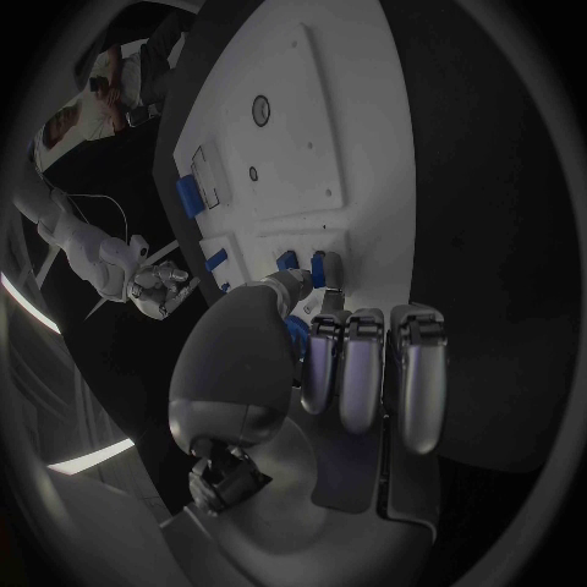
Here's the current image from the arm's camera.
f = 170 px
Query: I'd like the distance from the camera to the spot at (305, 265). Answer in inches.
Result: Around 6.5 inches.
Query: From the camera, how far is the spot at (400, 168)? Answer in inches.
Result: Around 3.1 inches.
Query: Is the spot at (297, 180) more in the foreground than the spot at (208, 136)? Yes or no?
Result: Yes.
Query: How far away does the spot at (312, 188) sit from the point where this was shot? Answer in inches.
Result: Around 4.6 inches.
